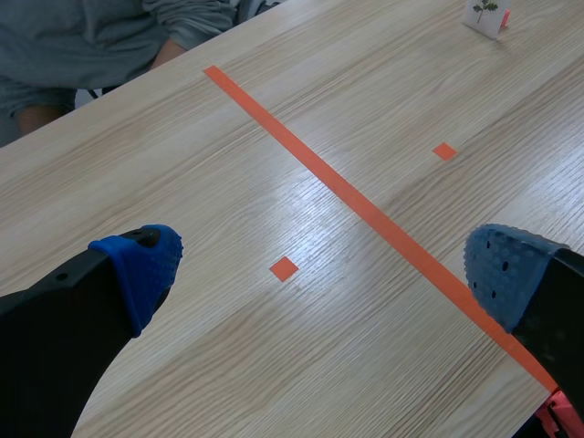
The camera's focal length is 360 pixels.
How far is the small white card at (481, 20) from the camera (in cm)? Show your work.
Actual size ≈ 5.8 cm
Edge pixels: (463, 20), (507, 20)
Size in pixels = 507 - 463 = 44 px
Depth = focal length × actual size / size in pixels = 360 × 5.8 / 44 = 47.5 cm
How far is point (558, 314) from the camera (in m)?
0.080
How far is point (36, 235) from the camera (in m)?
0.394
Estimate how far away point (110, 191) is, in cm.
41.6
